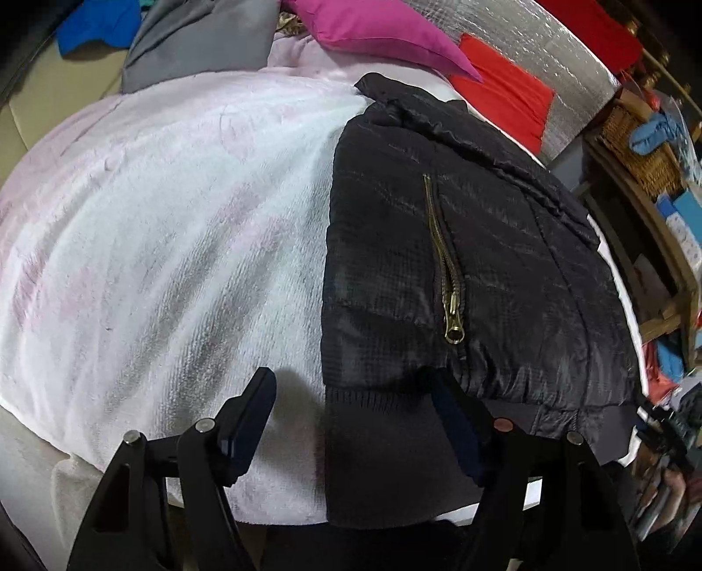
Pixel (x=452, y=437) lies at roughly 0.08 meters from the camera.
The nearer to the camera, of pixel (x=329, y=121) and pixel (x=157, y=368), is pixel (x=157, y=368).
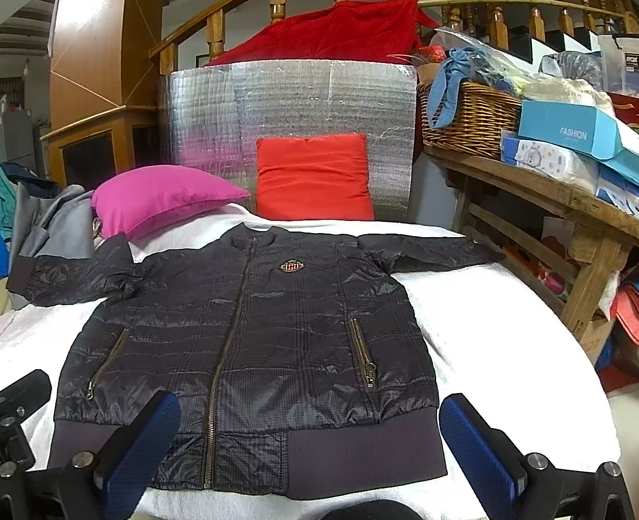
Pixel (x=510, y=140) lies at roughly 0.66 meters from the camera.
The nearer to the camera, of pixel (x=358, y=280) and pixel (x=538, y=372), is pixel (x=538, y=372).
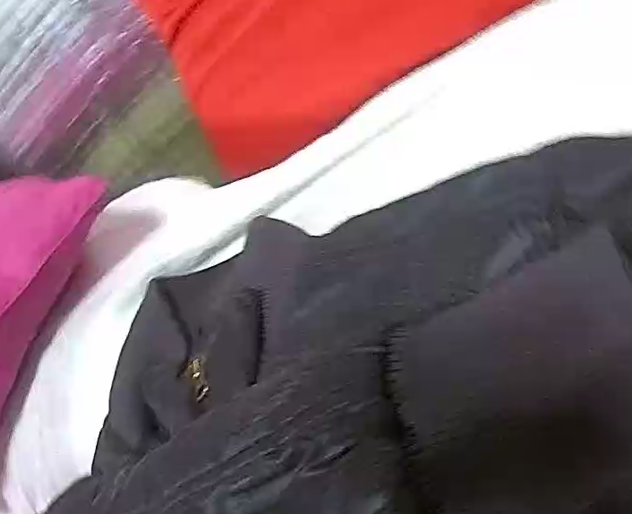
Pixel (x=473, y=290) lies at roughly 0.21 meters from the camera.
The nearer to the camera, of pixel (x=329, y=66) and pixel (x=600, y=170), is pixel (x=600, y=170).
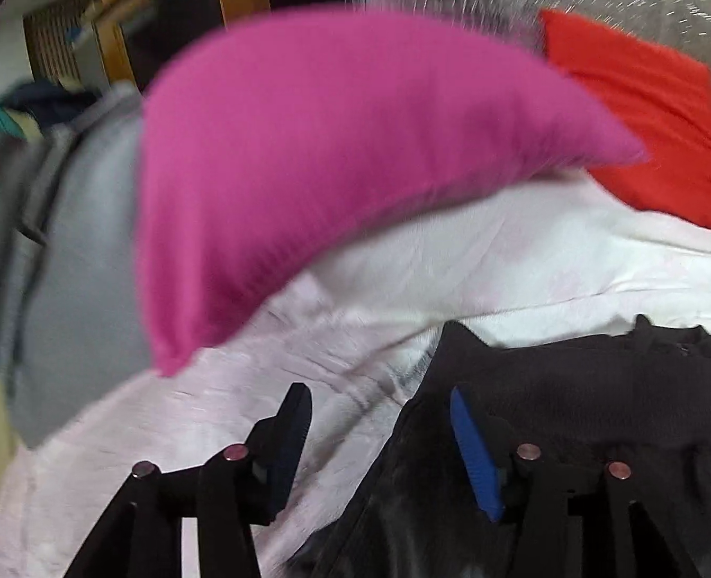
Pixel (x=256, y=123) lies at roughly 0.12 meters from the camera.
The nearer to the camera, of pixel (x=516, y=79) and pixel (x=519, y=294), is pixel (x=516, y=79).
